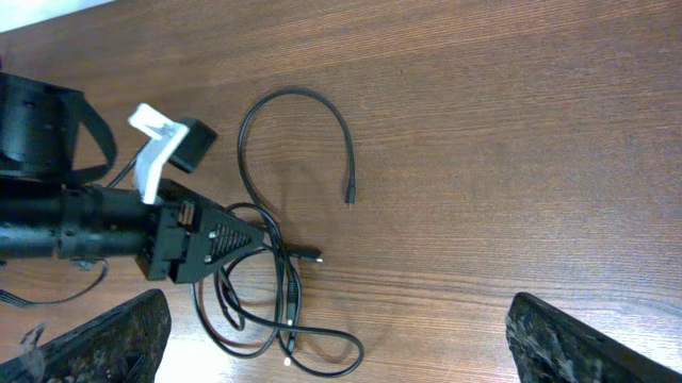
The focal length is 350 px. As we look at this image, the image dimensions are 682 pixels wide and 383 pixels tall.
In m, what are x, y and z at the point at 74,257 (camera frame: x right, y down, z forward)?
(-0.190, 0.049, 0.247)

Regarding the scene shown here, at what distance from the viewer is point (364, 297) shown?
1.283 ft

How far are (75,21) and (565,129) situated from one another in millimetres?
684

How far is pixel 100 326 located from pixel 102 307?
0.553 meters

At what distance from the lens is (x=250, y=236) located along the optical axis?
1.063 ft

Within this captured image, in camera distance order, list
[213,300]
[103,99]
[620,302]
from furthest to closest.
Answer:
1. [103,99]
2. [213,300]
3. [620,302]

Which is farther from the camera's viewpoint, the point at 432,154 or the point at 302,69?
the point at 302,69

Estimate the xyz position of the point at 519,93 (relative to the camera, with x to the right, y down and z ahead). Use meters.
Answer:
(0.181, -0.097, 0.343)

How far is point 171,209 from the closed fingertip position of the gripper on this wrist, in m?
0.223

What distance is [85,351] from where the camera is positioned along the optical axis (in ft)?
0.214

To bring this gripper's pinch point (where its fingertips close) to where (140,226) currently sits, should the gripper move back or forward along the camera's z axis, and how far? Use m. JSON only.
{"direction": "forward", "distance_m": 0.173}

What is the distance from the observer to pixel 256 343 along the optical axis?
43.3cm

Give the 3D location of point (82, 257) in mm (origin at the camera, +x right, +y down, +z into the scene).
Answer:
(-186, 50, 250)

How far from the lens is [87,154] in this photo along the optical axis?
51.9cm

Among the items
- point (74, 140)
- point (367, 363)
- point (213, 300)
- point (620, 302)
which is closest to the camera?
point (74, 140)

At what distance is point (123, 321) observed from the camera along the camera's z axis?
0.075m

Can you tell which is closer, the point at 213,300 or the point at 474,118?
the point at 474,118

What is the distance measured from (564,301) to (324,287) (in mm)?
246

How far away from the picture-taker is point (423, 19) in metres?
0.371

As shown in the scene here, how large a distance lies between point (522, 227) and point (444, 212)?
0.076 m

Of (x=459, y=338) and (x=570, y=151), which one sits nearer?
(x=570, y=151)

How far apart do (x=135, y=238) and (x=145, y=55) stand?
0.337 m

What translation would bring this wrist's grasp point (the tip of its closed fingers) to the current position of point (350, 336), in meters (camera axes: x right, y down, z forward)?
(0.014, 0.133, 0.300)

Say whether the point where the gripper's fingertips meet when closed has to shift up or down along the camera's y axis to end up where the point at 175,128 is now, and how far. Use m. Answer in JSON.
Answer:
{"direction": "up", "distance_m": 0.085}

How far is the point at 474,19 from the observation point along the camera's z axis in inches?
13.98

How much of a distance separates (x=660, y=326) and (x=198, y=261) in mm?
410

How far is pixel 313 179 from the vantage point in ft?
1.342
